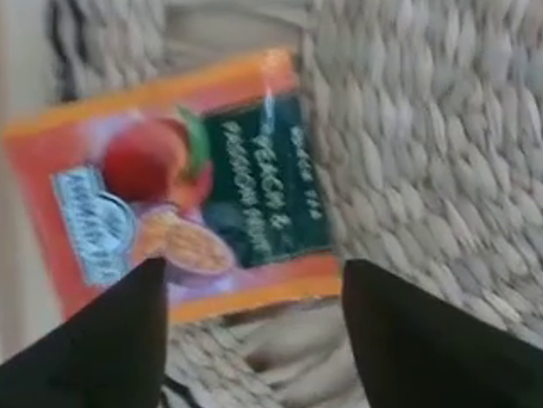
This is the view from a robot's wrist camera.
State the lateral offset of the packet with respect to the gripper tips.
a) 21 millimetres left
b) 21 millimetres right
a
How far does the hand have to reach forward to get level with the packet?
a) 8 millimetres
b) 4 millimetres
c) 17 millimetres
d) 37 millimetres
d
